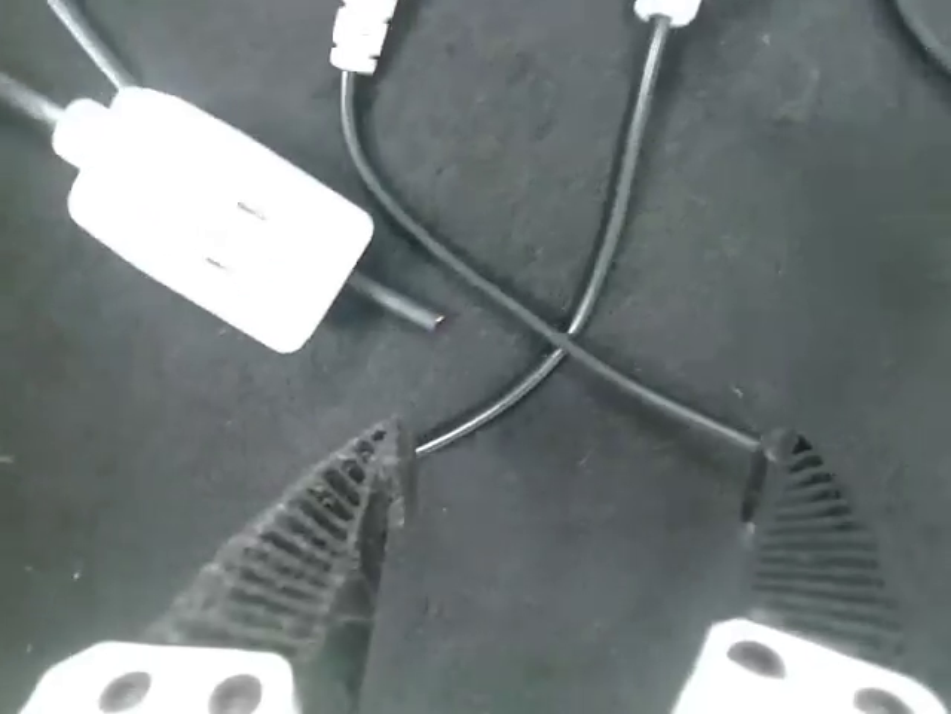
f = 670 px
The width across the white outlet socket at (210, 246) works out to 3.3 cm.
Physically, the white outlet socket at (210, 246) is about 6.5 cm in length.
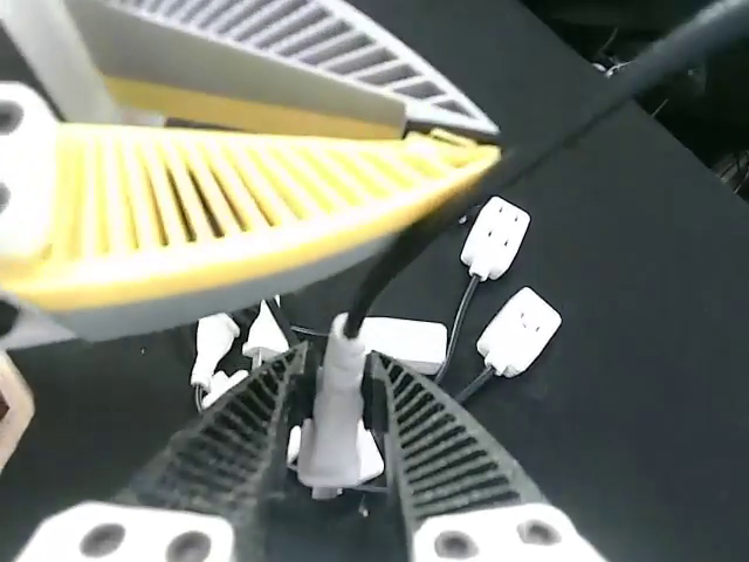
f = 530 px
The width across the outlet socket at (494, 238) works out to 3.2 cm.
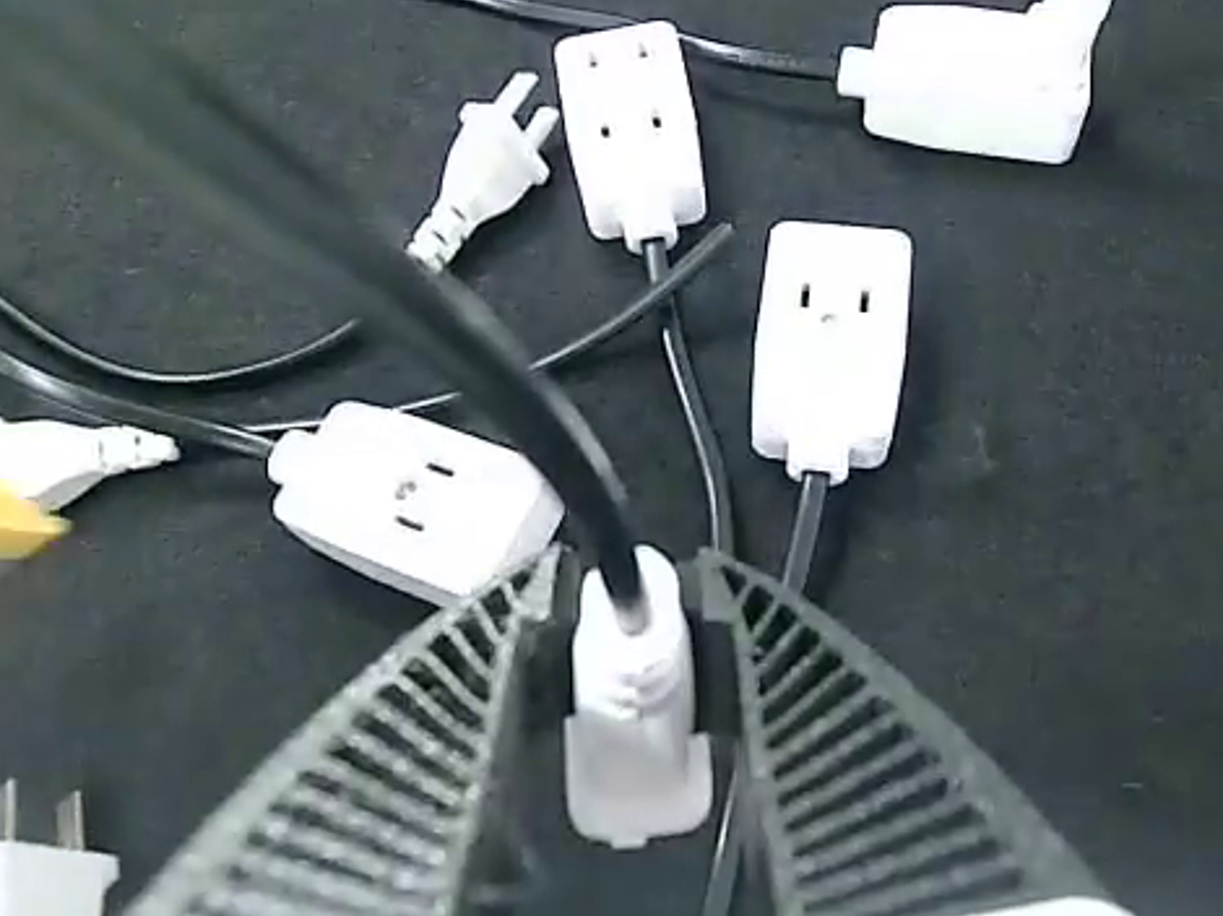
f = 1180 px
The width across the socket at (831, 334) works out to 3.1 cm.
